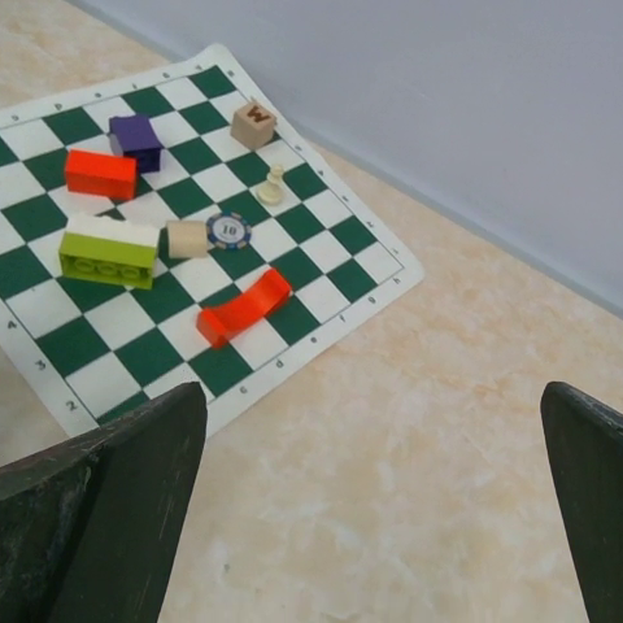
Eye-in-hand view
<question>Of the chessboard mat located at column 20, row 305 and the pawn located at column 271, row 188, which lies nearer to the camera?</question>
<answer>chessboard mat</answer>
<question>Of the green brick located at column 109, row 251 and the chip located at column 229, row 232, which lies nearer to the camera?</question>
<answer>green brick</answer>
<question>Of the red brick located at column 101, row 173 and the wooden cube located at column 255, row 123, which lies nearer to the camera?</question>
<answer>red brick</answer>
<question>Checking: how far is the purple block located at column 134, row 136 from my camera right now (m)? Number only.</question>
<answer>0.472</answer>
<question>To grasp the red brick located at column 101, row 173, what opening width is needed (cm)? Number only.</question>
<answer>3.5</answer>
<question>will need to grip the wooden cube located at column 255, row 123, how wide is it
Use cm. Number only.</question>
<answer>4.2</answer>
